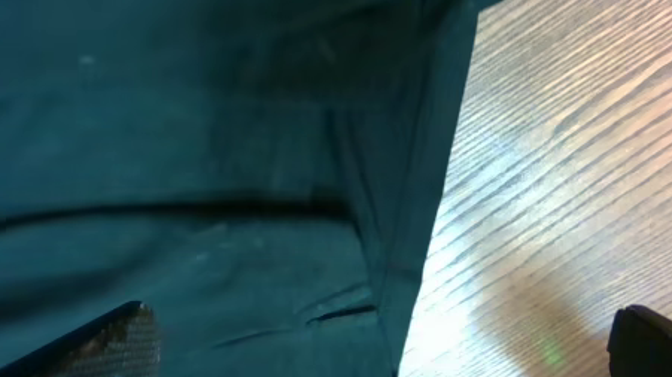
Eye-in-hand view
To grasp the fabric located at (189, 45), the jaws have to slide left.
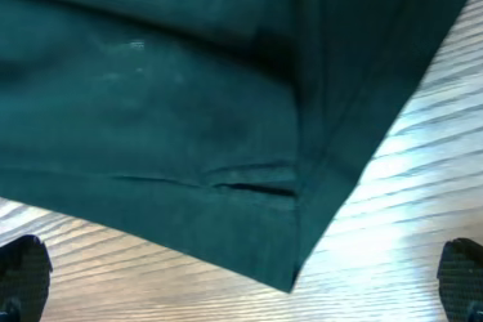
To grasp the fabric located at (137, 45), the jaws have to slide left.
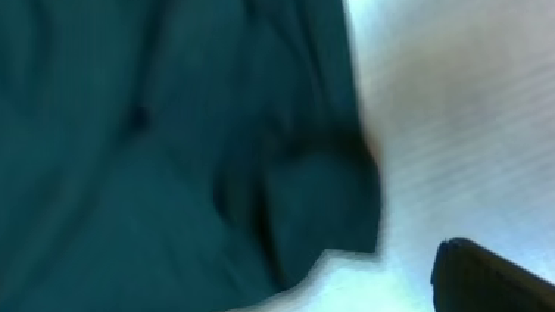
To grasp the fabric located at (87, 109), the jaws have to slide left.
